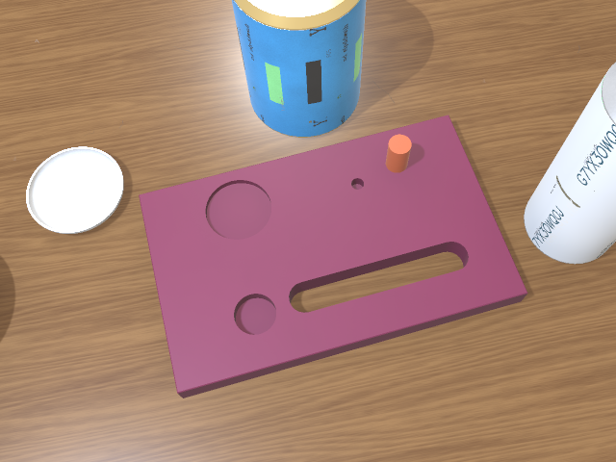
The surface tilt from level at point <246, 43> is 89 degrees.
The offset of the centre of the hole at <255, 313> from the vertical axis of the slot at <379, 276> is 2.9 inches.
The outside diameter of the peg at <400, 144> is 0.5 inches.
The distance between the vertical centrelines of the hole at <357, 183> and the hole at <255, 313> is 4.0 inches.
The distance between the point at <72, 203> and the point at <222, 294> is 4.8 inches.
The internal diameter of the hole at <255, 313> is 0.9 inches.
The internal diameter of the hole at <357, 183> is 0.3 inches.
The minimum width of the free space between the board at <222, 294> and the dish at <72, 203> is 0.5 inches.
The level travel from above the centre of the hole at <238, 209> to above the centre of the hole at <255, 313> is 2.6 inches.
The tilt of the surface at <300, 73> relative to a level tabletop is 90 degrees.
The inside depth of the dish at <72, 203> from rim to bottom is 0.3 inches.
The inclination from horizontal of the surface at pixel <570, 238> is 90 degrees.
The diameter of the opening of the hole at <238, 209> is 1.6 inches.
